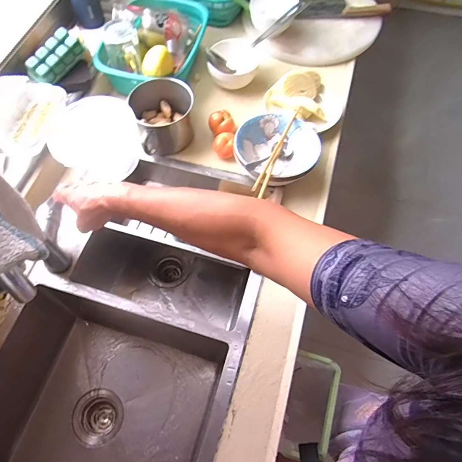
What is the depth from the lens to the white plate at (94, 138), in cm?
72.2
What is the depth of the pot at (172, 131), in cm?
74.5
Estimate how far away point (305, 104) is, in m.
0.751
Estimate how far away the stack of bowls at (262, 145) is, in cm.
71.0
